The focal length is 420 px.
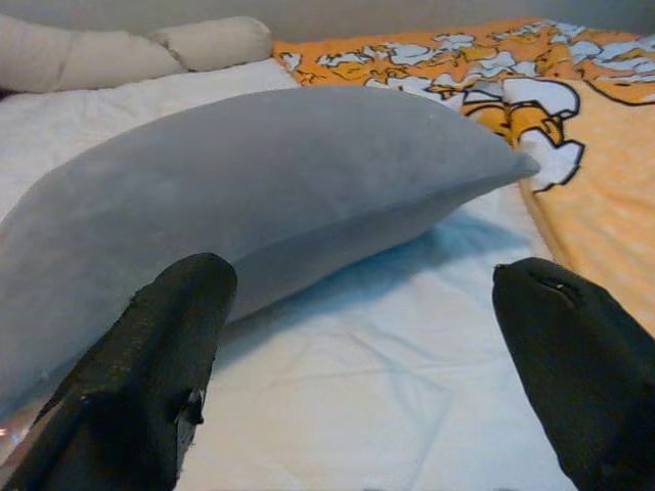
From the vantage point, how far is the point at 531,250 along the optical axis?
0.401 metres

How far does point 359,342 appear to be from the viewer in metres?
0.325

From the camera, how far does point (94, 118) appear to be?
2.670 feet

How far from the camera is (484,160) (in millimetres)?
331

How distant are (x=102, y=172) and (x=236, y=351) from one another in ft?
0.524

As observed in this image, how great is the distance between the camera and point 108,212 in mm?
235

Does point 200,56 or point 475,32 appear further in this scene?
point 475,32

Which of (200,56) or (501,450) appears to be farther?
(200,56)

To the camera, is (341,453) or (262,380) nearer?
(341,453)

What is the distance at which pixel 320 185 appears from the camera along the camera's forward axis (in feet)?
0.916

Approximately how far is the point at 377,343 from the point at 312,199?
0.126 meters

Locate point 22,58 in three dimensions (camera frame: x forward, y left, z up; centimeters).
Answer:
(92.8, 69.1, 41.8)

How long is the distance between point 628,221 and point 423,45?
2.755ft

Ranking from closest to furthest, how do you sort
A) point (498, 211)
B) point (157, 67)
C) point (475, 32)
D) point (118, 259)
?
point (118, 259) → point (498, 211) → point (157, 67) → point (475, 32)

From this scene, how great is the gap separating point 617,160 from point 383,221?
12.40 inches

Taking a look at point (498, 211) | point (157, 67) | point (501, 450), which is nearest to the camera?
point (501, 450)

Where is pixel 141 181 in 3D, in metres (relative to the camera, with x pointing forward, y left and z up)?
(0.250, 0.114, 0.039)

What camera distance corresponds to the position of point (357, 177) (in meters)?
0.290

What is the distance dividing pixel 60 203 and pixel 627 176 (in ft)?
1.658

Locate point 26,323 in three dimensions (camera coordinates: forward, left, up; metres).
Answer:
(0.205, 0.151, -0.038)

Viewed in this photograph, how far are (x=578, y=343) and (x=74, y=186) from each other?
0.873ft

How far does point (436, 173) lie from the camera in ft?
1.032

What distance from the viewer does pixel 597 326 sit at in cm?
6.7
